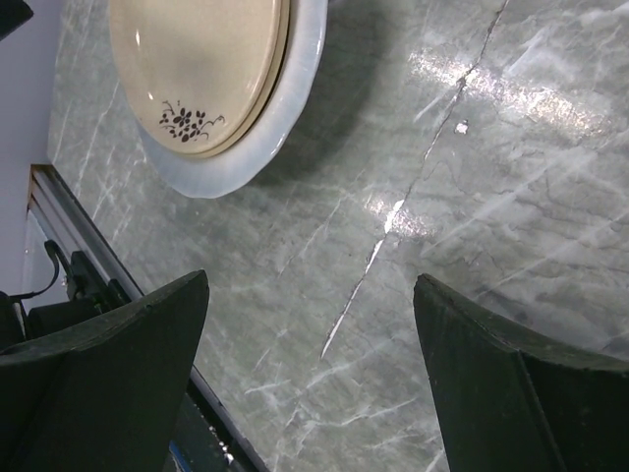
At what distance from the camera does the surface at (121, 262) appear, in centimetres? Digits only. 39.8
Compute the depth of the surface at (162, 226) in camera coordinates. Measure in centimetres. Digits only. 33.8
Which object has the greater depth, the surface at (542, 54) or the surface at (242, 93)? surface at (242, 93)
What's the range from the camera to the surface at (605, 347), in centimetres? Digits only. 14.0
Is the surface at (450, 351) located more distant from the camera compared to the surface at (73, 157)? No.
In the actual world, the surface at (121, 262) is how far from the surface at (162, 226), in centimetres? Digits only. 9.7
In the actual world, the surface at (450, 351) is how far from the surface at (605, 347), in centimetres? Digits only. 7.9
